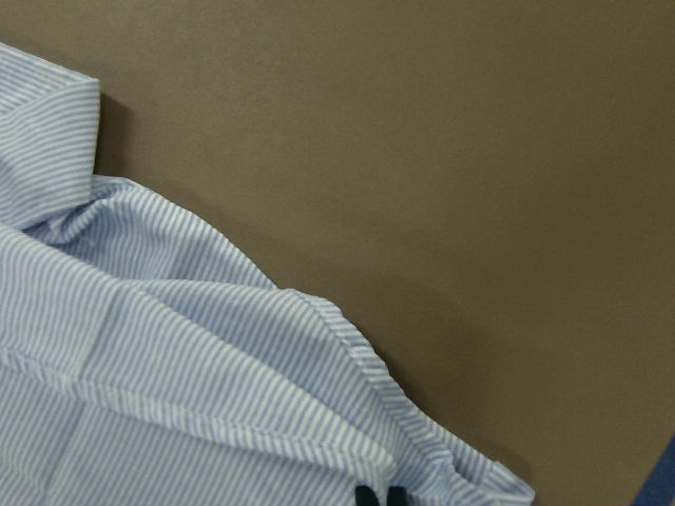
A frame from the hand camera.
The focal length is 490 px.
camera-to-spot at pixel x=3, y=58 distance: 19.3 cm.
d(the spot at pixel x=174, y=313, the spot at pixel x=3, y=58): 13.0 cm.
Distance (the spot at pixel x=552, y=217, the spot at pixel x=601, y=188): 1.9 cm.
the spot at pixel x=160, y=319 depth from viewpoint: 16.0 cm.
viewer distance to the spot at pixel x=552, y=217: 16.4 cm.
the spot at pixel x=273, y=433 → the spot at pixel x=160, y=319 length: 5.2 cm.
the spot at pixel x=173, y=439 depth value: 16.3 cm.
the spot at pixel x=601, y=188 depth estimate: 16.3 cm.
